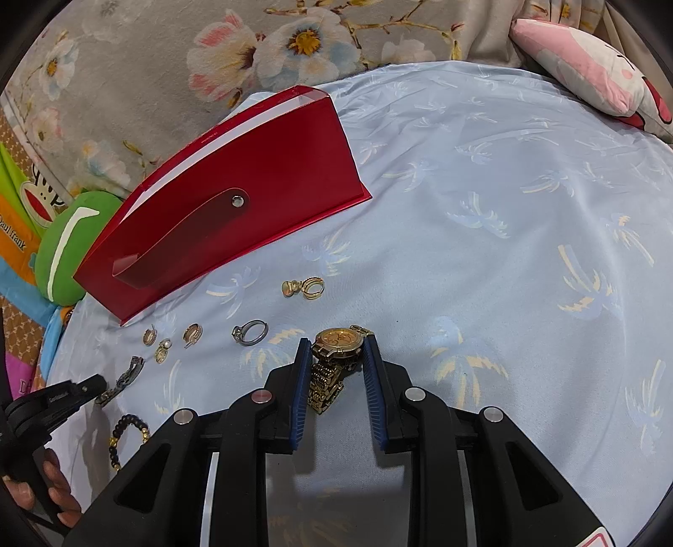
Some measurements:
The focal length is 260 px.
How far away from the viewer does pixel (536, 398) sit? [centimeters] 7.9
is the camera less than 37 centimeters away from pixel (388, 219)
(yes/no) yes
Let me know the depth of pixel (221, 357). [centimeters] 15.1
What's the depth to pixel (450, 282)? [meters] 0.131
